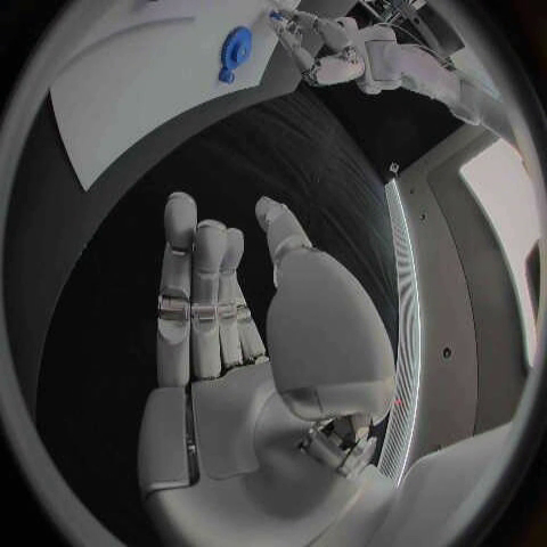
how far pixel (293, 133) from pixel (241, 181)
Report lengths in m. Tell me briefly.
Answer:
Straight-line distance, pixel (293, 133) to pixel (241, 181): 0.742 m.
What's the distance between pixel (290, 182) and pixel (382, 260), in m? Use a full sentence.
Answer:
The direct distance between pixel (290, 182) and pixel (382, 260) works out to 1.160 m.
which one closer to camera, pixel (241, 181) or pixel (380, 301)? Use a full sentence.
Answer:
Measured from the camera, the closer of pixel (241, 181) and pixel (380, 301) is pixel (241, 181).
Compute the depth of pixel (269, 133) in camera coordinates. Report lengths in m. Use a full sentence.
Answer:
Pixel (269, 133) is at a depth of 0.936 m.
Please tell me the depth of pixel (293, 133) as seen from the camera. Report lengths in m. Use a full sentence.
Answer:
The distance from the camera to pixel (293, 133) is 1.077 m.
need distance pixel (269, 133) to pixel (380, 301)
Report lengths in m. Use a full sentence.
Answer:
The straight-line distance between pixel (269, 133) and pixel (380, 301) is 1.400 m.
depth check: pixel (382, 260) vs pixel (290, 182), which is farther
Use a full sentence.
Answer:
Depth comparison of pixel (382, 260) and pixel (290, 182): the farther is pixel (382, 260).
